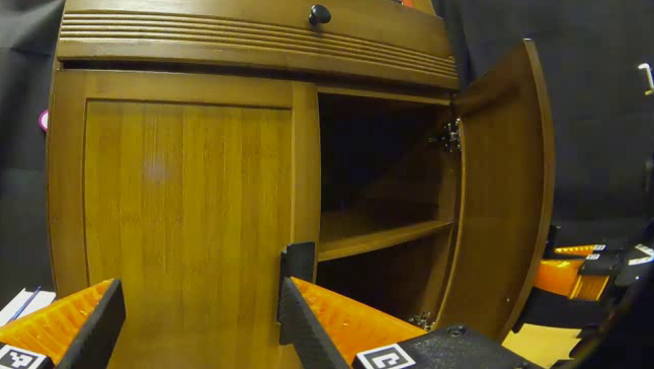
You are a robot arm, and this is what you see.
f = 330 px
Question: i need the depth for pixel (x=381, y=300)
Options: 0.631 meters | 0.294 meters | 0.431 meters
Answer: 0.631 meters

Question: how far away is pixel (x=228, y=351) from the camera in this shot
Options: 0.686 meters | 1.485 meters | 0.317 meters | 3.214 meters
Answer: 0.317 meters

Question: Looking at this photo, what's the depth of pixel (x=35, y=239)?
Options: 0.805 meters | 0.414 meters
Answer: 0.414 meters

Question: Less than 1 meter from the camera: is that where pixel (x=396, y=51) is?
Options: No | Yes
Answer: Yes

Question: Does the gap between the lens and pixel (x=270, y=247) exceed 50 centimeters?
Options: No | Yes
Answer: No

